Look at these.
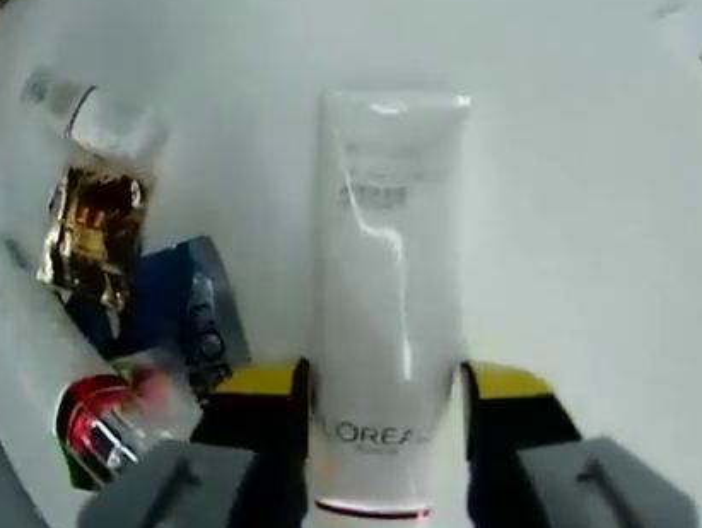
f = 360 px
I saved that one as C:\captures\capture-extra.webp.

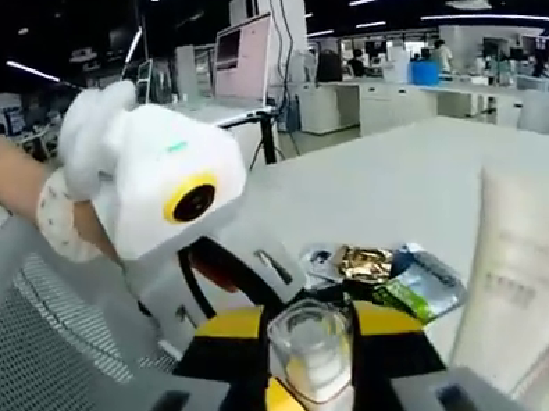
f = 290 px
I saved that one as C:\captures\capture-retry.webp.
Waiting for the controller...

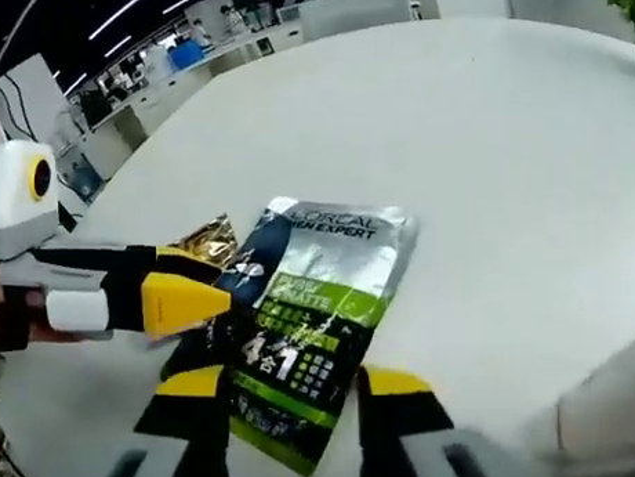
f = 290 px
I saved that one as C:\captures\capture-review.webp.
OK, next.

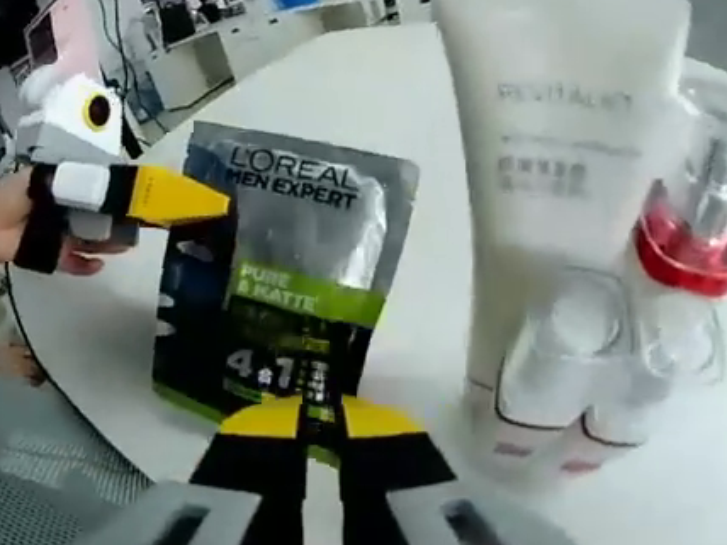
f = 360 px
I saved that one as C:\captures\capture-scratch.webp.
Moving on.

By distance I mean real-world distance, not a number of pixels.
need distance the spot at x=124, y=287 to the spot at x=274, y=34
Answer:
265.8cm.
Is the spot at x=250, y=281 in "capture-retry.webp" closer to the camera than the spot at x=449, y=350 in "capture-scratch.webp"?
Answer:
Yes.
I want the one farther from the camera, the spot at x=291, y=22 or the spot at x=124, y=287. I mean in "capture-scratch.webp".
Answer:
The spot at x=291, y=22.
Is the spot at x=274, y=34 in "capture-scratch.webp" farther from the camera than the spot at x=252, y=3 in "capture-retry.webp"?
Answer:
Yes.
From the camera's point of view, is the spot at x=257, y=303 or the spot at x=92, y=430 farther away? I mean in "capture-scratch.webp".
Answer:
The spot at x=92, y=430.
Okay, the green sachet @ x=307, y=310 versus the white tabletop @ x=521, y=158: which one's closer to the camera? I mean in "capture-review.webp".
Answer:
The green sachet.
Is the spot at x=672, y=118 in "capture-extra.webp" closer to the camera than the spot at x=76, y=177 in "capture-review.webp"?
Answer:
Yes.
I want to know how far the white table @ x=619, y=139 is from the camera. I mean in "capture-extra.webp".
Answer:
12.0cm.
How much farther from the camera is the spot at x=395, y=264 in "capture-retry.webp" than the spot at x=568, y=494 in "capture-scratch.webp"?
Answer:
17.6cm.
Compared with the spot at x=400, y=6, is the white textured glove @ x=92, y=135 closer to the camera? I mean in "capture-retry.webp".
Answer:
Yes.
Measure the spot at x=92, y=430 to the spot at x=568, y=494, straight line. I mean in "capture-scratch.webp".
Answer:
30.9cm.
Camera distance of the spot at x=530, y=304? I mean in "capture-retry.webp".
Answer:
7.0cm.
